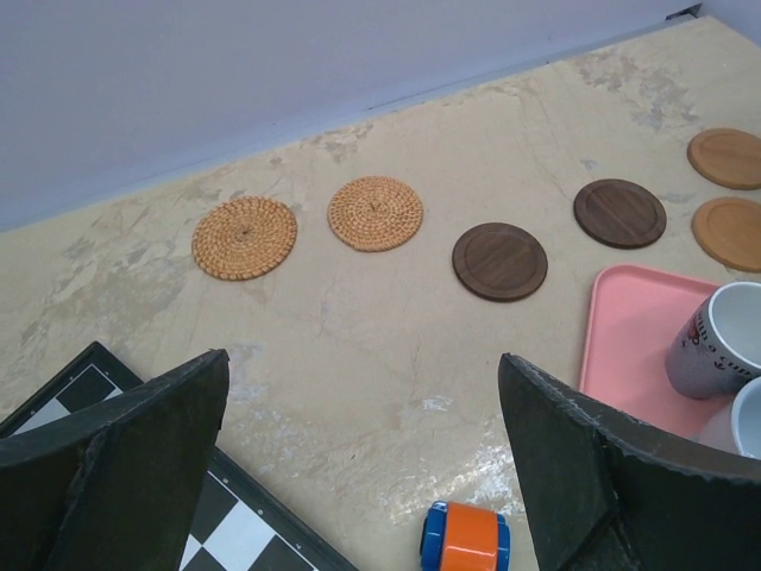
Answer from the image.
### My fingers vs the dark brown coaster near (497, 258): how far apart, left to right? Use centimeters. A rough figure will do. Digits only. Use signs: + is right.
+11

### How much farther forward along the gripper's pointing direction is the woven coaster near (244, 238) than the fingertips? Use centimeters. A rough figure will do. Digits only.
27

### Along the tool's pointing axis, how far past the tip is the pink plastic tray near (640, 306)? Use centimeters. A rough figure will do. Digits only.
18

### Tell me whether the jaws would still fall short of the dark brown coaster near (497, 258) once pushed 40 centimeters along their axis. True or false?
false

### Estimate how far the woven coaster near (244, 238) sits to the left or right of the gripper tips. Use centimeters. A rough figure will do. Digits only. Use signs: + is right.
-14

